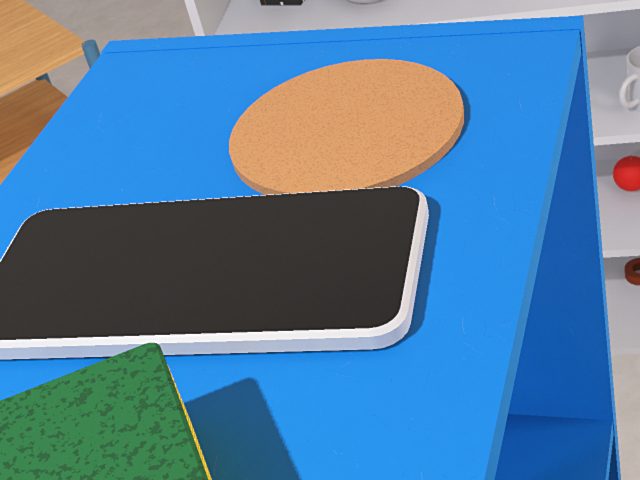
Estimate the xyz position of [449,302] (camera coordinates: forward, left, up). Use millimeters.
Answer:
(348, -39, -19)

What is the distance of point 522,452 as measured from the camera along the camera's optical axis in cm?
58.8

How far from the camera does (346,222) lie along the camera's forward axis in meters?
0.376

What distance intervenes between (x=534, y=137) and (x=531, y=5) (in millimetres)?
1382

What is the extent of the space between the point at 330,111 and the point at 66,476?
202 millimetres

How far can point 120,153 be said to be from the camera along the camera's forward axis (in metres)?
0.456

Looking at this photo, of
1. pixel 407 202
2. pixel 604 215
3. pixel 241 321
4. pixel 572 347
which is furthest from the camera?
pixel 604 215

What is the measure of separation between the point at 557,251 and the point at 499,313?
199 mm

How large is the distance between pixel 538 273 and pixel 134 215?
0.710ft

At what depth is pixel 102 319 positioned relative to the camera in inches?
14.32

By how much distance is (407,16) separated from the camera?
1785 mm

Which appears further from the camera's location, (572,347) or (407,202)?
(572,347)

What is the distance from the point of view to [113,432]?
0.945 feet

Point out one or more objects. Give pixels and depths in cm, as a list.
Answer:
- coaster (347, 128): 42.8 cm

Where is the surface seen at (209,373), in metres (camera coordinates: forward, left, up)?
(0.346, 0.033, -0.040)

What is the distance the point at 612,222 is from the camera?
2032 mm

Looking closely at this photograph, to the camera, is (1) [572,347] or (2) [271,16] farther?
(2) [271,16]

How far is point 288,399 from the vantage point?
1.086 feet
